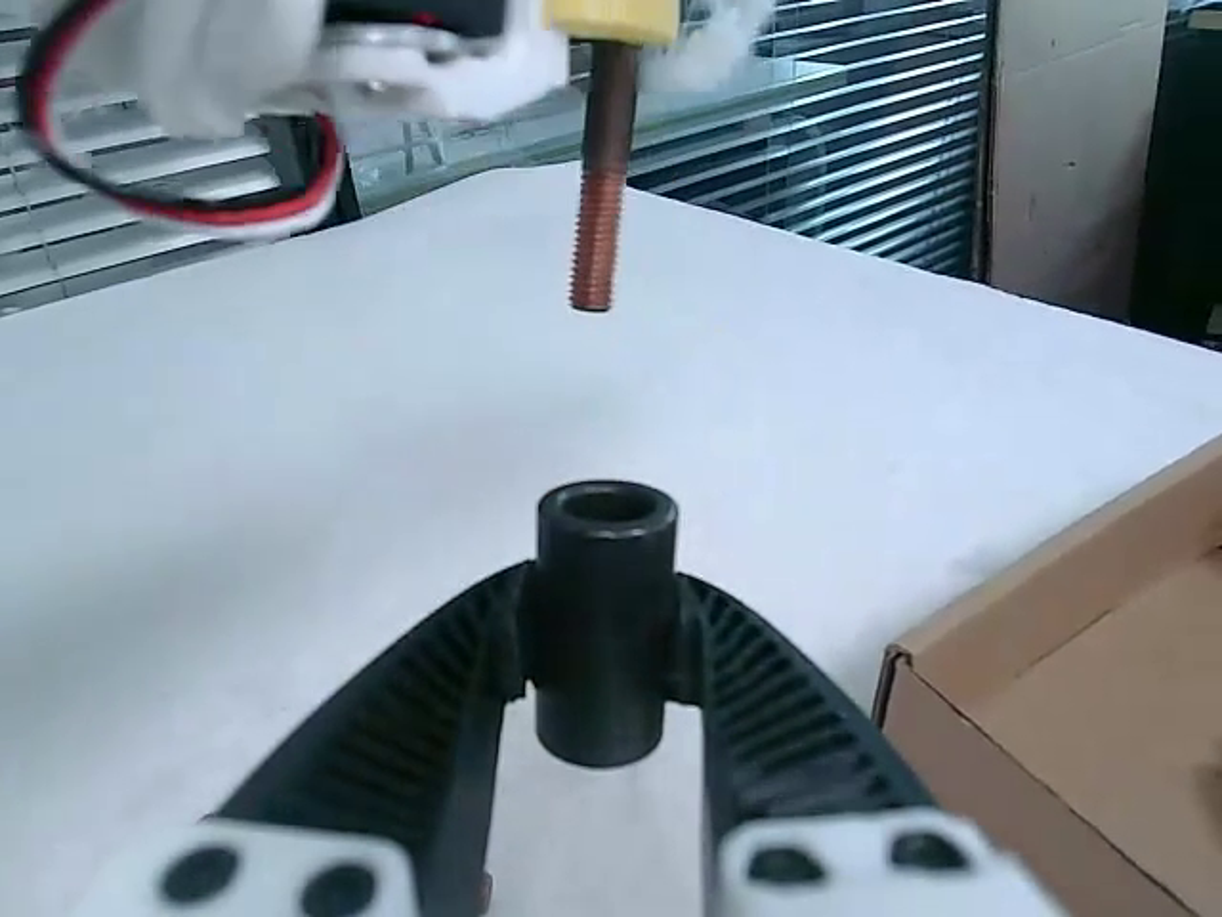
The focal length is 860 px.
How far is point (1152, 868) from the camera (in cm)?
19.2
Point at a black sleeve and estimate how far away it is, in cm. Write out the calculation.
Location: (606, 543)
Edge pixels: (602, 482), (602, 767)
Span in the image = 767 - 482 = 285 px
Actual span: about 4.2 cm
Distance from the camera = focal length * actual span / span in the image = 860 * 4.2 / 285 = 12.7 cm
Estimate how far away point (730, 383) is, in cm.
37.9
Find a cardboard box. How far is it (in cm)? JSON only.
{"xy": [1106, 726], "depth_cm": 22.4}
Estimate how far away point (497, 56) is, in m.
0.133
